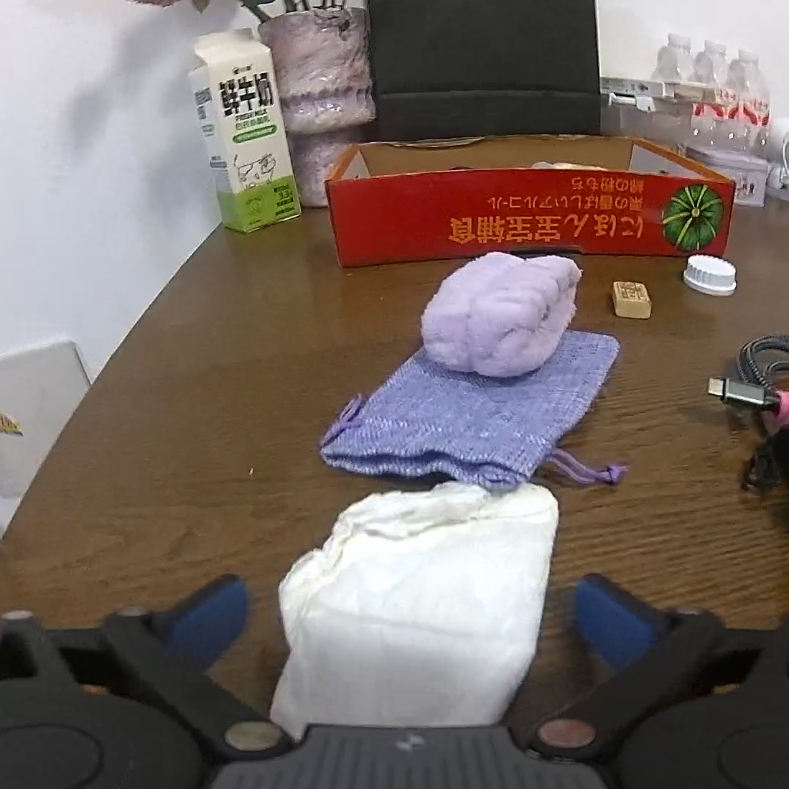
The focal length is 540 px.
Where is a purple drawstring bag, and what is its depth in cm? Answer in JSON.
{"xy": [473, 428], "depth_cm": 21.2}
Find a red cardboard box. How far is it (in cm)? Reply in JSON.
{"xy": [457, 198], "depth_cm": 35.6}
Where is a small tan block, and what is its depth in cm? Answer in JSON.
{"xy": [629, 295], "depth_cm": 29.9}
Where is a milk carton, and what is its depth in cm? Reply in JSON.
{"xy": [234, 81], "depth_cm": 42.5}
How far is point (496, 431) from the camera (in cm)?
20.8
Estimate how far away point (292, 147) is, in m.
0.535
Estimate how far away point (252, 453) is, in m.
0.231
